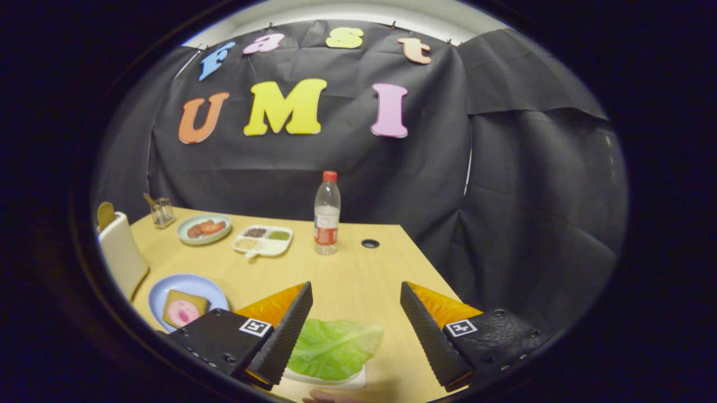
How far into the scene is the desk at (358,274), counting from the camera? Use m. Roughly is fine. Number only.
0.38
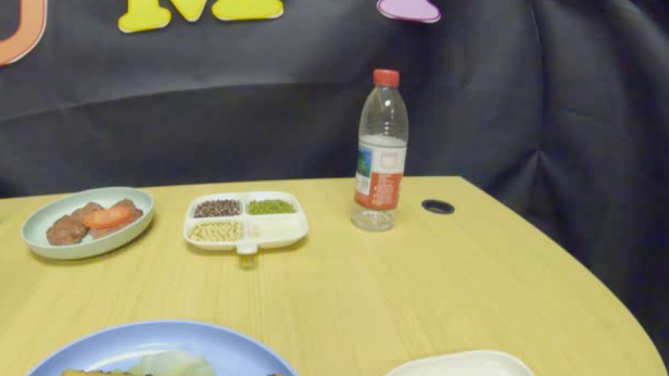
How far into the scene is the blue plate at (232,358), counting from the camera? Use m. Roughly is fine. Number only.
0.21
